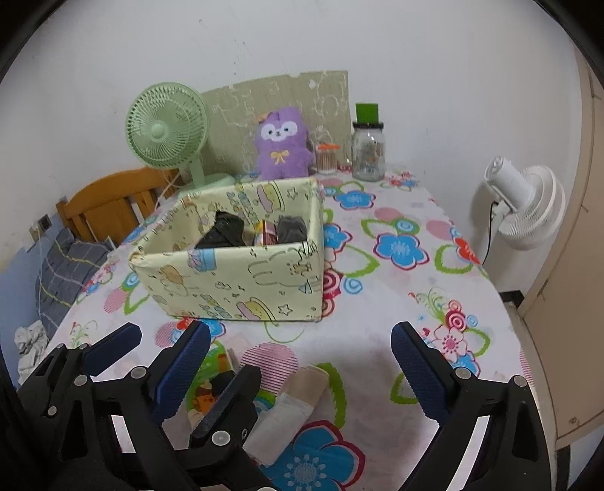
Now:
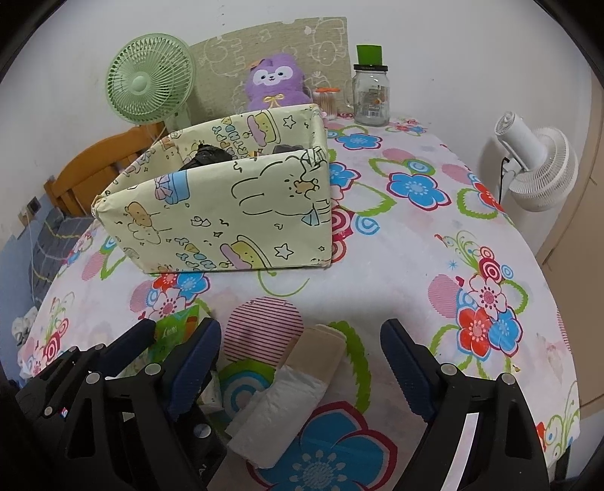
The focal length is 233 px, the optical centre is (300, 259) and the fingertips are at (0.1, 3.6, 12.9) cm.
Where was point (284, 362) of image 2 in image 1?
[282, 391]
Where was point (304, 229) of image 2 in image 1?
[300, 295]
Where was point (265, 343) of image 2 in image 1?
[269, 377]
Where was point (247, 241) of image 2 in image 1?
[257, 301]
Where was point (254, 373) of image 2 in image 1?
[261, 398]
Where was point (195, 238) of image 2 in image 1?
[217, 296]
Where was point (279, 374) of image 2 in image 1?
[279, 398]
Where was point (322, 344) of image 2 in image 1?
[311, 379]
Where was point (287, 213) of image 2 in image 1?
[288, 285]
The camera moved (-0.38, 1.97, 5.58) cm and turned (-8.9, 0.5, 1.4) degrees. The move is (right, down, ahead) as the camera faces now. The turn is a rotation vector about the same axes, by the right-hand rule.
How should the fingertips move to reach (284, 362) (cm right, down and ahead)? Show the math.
Same point in image 1: (282, 391)
Lens distortion: too large to triangulate
Depth by eye ≈ 13.8 cm
Right of the camera ≈ -1.0 cm
Down from the camera ≈ 6.6 cm
From the fingertips = (right, down, depth) - fingertips = (-1.0, 6.6, 13.8) - (0.1, 3.6, 12.9) = (-1.1, 3.0, 0.9) cm
Between the fingers? no
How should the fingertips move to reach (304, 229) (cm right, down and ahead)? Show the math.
Same point in image 1: (300, 295)
Lens distortion: small
Without the rotation = (300, 295) rotated by (8.9, -0.5, -1.4) degrees = (298, 259)
Parallax in y = 259 - 229 = 30 px
Pixels from centre = 259 - 259 = 0 px
Depth = (focal length × move down - pixels from centre × move ahead) / parallax = (233 × 1.97 - 0 × 5.58) / 30 = (459.01 - 0) / 30 = 459.01 / 30 = 15.3 cm
Right of the camera = (x - centre x) × depth / focal length = (304 - 300) × 15.3 / 233 = 0.3 cm
Down from the camera = (y - centre y) × depth / focal length = (229 - 259) × 15.3 / 233 = -2.0 cm
From the fingertips = (right, down, depth) - fingertips = (0.3, -2.0, 15.3) - (0.1, 3.6, 12.9) = (0.2, -5.6, 2.4) cm
Between the fingers? no
